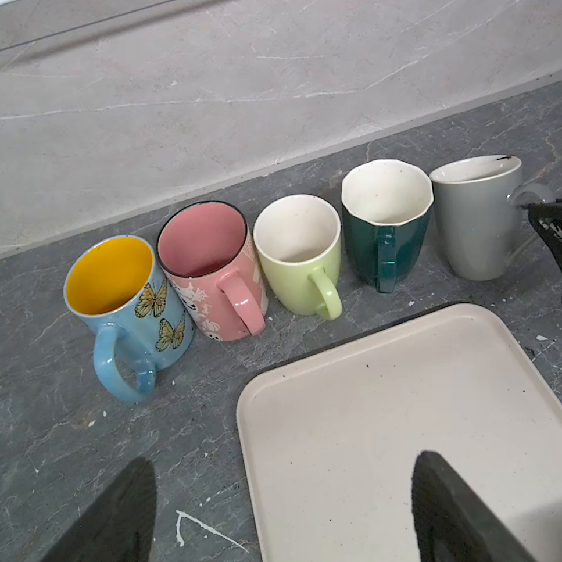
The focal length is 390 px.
**Estimate the pink mug at (204,246)'s real width, not how big it looks in the image. (Unit: centimeters) No need to be exact. Just the number.**
8

**From end to end, how long is the pink mug at (204,246)? (Unit: centimeters) No need to be exact. Just the number.**
13

**Distance of the pale green mug at (297,227) from the lens? (Unit: centimeters) No need to be exact. Just the number.**
40

**The pale green mug at (297,227) and the pink mug at (204,246): distance? (Unit: centimeters) No need to be exact. Just the number.**
10

